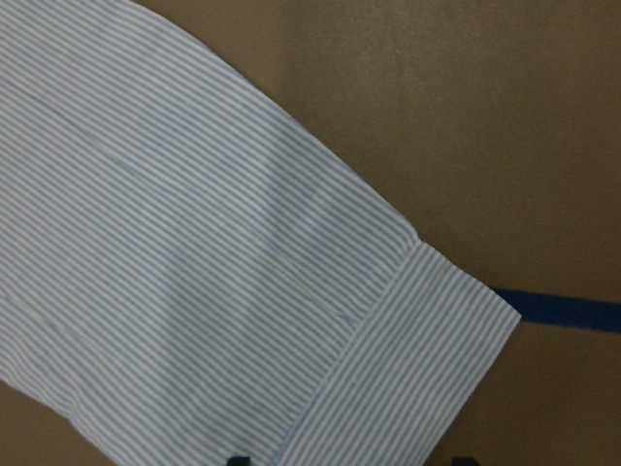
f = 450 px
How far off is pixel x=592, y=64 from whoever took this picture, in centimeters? ~15 cm
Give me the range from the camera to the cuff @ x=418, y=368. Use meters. ~0.15 m
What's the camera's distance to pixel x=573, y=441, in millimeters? ~147 mm
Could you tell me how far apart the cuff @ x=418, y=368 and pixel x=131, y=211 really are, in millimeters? ~116 mm
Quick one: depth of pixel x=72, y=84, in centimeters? ~17 cm
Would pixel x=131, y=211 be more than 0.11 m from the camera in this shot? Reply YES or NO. YES
